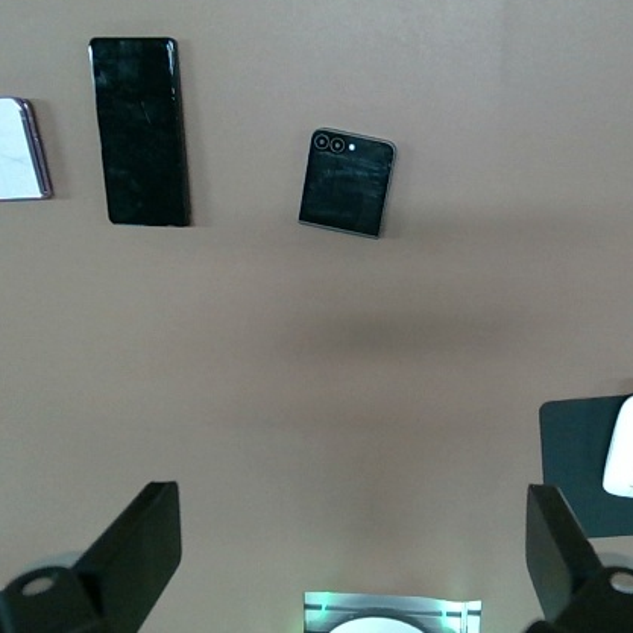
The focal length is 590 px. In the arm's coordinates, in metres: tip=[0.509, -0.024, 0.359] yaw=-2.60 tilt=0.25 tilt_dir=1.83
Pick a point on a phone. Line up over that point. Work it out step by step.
Phone: at (135, 70)
Spot straight below the gripper: (408, 207)
Offset right in the image: about -0.227 m
Offset up in the image: about 0.119 m
Image right, in the arm's axes = (cos(yaw), sin(yaw)) = (cos(-2.60), sin(-2.60)) = (-0.857, -0.516)
Image up, in the arm's axes = (-sin(yaw), cos(yaw)) = (0.516, -0.857)
Move = offset right * image right + offset up * image up = -0.227 * (-0.857, -0.516) + 0.119 * (0.516, -0.857) = (0.256, 0.015) m
Goal = tip + move = (0.509, -0.024) + (0.256, 0.015) = (0.765, -0.009) m
Length of the move = sqrt(0.256^2 + 0.015^2) = 0.256 m
Lined up before the move (within 0.02 m)? 0.256 >= 0.02, so no
